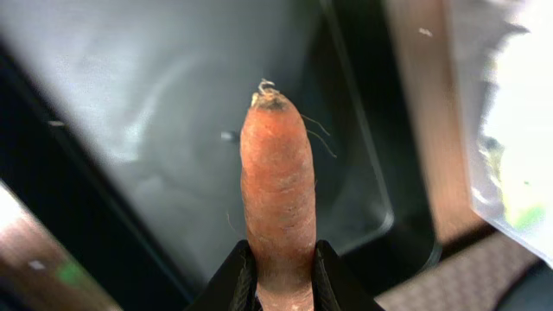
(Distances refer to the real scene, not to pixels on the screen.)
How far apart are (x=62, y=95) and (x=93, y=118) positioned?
1.8cm

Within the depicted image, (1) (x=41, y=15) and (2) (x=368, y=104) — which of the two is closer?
(1) (x=41, y=15)

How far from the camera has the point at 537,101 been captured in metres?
0.175

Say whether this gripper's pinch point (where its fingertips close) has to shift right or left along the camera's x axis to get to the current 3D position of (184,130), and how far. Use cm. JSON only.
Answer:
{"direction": "left", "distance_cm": 5.5}

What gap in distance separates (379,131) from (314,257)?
129 mm

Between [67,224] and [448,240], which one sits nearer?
[67,224]

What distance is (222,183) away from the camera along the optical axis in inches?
7.15

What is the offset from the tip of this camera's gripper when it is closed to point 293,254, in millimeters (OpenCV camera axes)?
(6, -3, -7)

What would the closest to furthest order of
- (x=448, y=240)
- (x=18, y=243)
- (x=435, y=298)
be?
(x=18, y=243) < (x=448, y=240) < (x=435, y=298)

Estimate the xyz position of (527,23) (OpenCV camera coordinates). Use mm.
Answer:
(165, -88, 185)

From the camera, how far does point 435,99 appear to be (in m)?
0.194

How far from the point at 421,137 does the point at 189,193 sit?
6.54 inches

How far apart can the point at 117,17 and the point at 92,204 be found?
10.4 cm

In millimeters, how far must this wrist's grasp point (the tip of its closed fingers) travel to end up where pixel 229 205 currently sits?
98

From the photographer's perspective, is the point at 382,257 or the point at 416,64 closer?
the point at 416,64

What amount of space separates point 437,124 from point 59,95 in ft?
0.778

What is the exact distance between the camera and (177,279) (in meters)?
0.198

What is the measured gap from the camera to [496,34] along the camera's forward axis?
184 mm

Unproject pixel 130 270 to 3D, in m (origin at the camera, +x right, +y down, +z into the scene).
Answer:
(-0.089, 0.069, 0.168)

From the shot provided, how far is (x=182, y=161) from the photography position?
0.562ft

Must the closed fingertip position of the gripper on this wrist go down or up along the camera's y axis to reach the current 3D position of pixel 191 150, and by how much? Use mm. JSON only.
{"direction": "up", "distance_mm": 37}

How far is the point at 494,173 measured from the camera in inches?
8.32

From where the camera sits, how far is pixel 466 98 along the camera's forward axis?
0.647 ft

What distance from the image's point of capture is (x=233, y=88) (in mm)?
163

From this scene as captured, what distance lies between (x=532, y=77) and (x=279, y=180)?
0.198 meters

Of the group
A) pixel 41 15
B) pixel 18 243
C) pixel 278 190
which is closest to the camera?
pixel 278 190

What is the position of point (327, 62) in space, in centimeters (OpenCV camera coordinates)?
(2.9, -5.7, 16.9)
